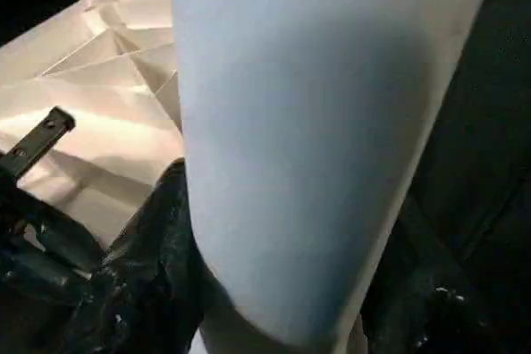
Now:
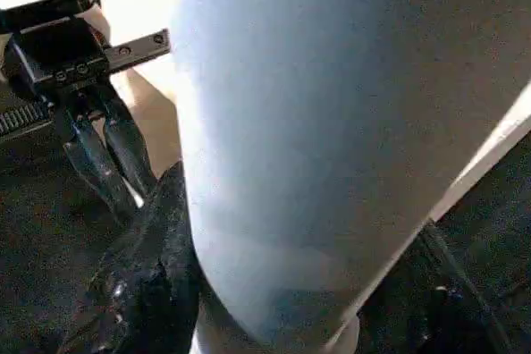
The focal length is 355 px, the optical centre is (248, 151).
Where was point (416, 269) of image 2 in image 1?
on the gripper
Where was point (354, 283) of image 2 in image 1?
on the gripper
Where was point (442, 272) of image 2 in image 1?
on the gripper
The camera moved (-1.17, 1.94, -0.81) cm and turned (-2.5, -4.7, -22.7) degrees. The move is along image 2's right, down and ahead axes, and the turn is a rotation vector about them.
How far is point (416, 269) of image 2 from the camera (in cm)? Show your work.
Match in image 1: it moves with the camera, so can't triangulate
Estimated depth ≈ 7.0 cm
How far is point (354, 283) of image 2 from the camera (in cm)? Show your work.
Match in image 1: it moves with the camera, so can't triangulate
Estimated depth ≈ 7.1 cm
